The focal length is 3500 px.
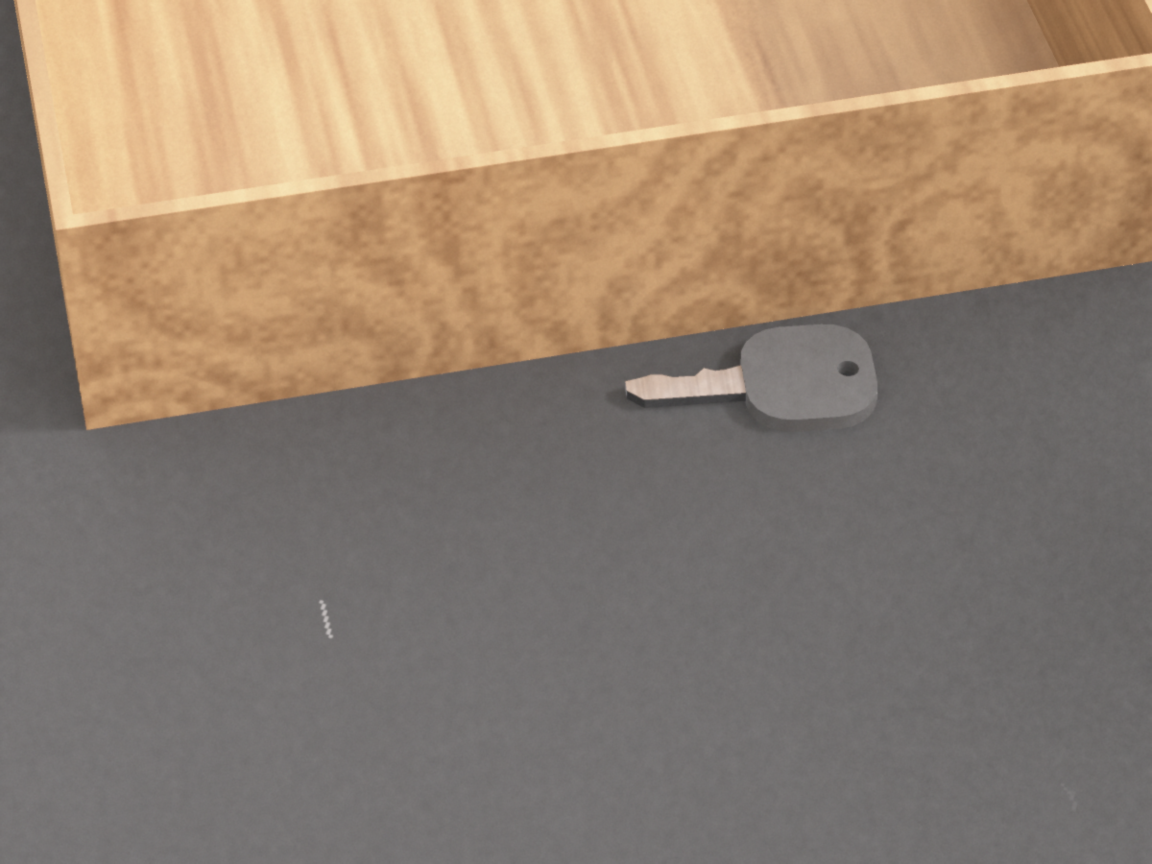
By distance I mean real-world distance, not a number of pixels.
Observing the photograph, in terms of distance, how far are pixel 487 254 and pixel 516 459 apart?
0.122 ft

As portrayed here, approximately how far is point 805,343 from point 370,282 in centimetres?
8.2

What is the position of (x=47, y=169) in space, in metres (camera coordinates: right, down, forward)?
(-0.092, -0.046, 0.611)

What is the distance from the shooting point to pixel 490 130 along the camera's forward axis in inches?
27.05

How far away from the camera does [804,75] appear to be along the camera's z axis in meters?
0.698

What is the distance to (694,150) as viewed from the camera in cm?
61.9

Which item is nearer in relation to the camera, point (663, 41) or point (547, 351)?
point (547, 351)

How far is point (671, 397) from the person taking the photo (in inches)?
25.03

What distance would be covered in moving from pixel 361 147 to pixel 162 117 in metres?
0.041

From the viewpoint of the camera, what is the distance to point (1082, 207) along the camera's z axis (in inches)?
25.58

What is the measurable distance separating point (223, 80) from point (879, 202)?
0.142m

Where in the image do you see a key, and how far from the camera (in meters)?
(781, 380), 0.638 meters

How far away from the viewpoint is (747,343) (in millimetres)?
645

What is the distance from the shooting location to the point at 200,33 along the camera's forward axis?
2.325 ft

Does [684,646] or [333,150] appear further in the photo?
[333,150]

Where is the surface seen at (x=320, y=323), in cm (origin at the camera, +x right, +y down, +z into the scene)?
(-4.6, -2.0, 62.9)

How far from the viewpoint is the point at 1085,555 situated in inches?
24.09

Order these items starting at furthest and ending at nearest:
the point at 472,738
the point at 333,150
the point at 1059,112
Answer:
the point at 333,150 > the point at 1059,112 > the point at 472,738
